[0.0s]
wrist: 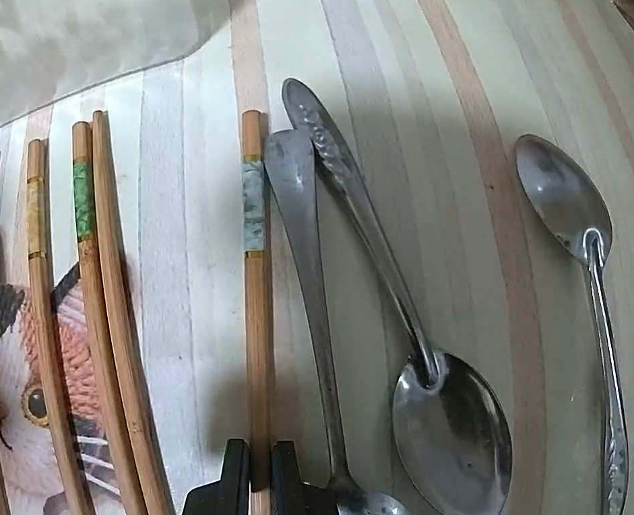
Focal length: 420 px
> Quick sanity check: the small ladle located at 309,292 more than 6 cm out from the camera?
Yes
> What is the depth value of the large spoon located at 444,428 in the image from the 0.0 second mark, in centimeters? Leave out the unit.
11.7
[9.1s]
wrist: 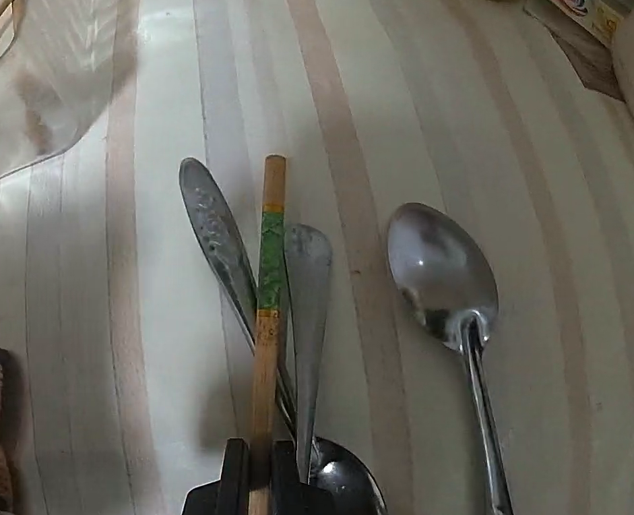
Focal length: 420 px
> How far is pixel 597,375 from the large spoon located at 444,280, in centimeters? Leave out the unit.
8.3
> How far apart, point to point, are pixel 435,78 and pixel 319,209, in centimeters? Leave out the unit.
8.7
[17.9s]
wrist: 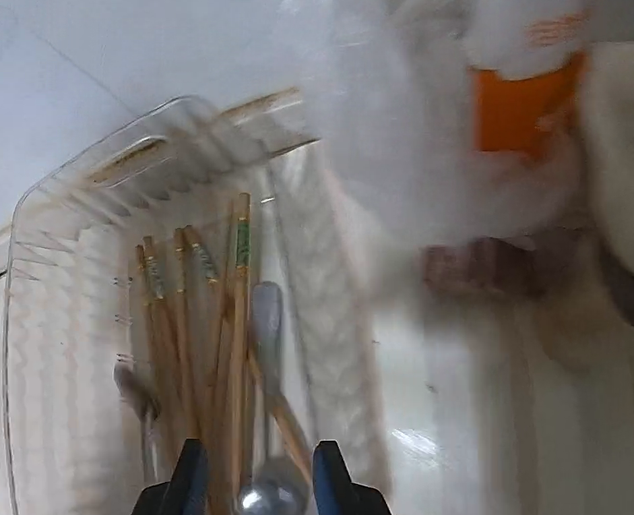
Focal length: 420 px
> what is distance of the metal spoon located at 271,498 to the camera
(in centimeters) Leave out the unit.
21.8
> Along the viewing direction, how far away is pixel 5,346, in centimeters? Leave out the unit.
32.8
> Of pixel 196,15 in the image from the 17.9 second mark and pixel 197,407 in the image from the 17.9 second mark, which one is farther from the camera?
pixel 197,407 in the image from the 17.9 second mark
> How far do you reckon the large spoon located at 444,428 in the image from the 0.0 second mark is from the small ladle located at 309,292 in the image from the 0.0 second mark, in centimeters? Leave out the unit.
6.0
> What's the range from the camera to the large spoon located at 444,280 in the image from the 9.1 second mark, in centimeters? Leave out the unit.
13.9
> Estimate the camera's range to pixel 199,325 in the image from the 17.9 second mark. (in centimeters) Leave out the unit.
27.0
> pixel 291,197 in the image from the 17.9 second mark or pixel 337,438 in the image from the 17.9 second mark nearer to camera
pixel 337,438 in the image from the 17.9 second mark
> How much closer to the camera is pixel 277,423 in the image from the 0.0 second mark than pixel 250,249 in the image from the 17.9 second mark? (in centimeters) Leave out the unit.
15.6
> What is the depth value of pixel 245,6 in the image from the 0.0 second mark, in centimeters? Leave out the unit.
16.4
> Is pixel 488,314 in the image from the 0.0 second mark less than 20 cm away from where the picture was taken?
Yes
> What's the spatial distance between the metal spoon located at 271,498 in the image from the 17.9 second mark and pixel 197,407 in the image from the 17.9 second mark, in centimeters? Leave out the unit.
7.7
